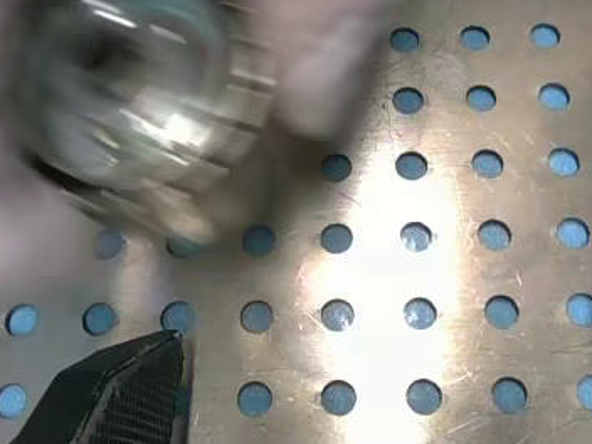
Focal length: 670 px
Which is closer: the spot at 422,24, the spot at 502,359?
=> The spot at 502,359
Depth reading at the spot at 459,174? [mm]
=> 122 mm
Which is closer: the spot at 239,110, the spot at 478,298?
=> The spot at 239,110
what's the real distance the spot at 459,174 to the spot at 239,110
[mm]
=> 51 mm
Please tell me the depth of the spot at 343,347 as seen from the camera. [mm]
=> 111 mm
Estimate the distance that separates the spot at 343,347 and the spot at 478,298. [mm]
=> 25 mm
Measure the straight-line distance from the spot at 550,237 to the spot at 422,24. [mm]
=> 52 mm
